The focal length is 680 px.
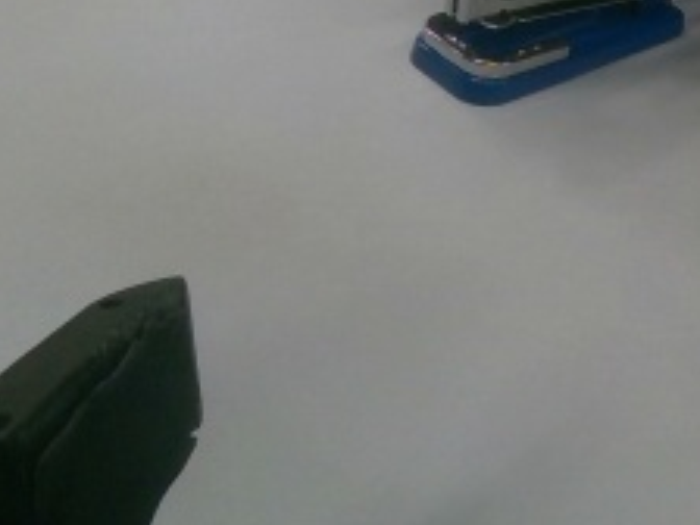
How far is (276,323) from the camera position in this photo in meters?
0.196

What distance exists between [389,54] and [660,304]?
0.563 ft

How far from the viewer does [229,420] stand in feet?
0.571

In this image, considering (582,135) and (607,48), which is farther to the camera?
(607,48)

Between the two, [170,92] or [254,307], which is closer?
[254,307]

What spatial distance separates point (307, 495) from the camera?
15.9 cm

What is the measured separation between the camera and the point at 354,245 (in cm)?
21.8

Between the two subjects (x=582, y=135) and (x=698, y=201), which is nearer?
(x=698, y=201)

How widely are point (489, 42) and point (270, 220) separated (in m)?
0.123

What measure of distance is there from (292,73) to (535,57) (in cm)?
10.3

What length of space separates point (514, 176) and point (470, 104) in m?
0.049

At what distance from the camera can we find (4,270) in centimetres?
21.5

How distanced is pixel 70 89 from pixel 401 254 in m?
0.164

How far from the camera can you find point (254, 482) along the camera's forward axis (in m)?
0.162

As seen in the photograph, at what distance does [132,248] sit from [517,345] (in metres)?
0.122

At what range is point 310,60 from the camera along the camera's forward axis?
0.304 metres

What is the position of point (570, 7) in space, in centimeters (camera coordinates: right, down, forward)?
(9.6, -11.1, 28.5)

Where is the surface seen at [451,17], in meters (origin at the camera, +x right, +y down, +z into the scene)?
(0.044, -0.105, 0.286)

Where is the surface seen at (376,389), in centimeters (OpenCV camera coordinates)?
(0.7, 3.3, 17.9)

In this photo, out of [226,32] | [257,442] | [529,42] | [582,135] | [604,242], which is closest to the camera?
[257,442]

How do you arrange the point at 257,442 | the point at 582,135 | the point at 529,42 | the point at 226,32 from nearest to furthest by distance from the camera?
the point at 257,442 → the point at 582,135 → the point at 529,42 → the point at 226,32

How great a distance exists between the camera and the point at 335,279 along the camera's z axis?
20.8 cm

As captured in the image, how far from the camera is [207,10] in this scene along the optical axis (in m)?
0.340
